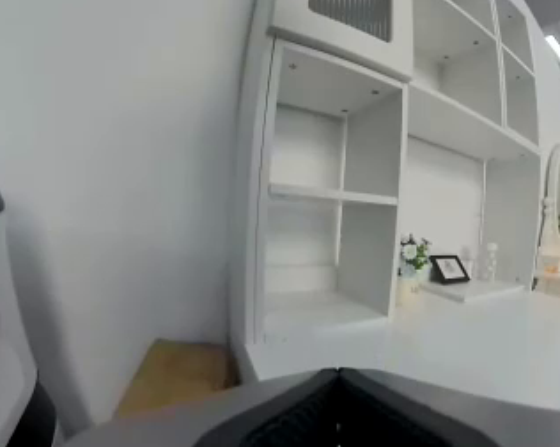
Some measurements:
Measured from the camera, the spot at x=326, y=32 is 16 in away.
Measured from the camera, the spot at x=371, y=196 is 19 in away.
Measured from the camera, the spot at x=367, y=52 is 17 in away.
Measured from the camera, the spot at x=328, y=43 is 16 in away.
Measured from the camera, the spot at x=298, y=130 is 27 in away.
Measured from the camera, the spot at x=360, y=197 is 18 in away.
